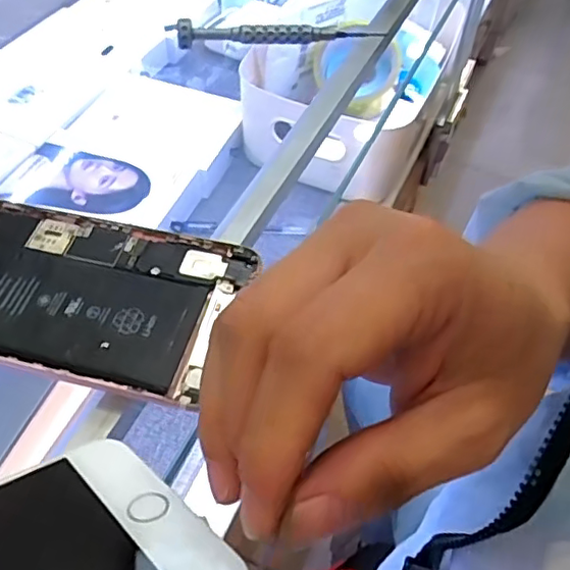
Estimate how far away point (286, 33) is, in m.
0.36
